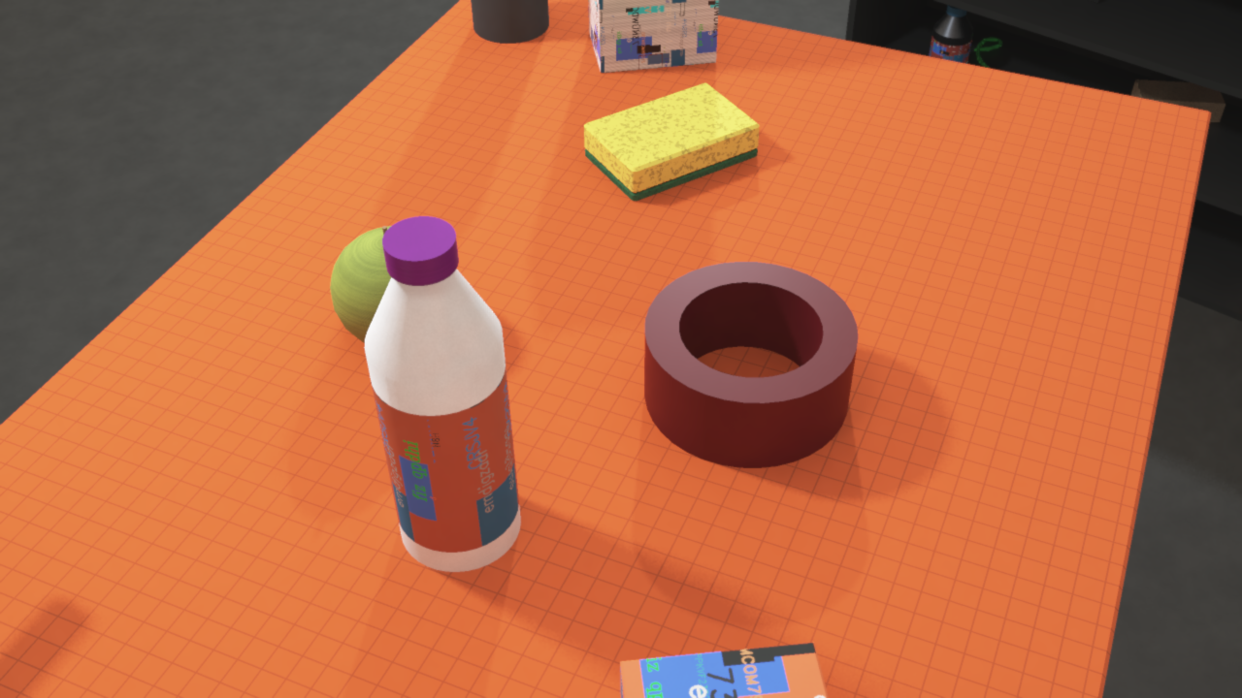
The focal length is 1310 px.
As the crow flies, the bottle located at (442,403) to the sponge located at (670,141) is 36 centimeters.
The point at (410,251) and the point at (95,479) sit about 27 centimeters from each other.
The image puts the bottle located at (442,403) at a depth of 56 centimeters.
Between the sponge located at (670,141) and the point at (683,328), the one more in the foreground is the point at (683,328).
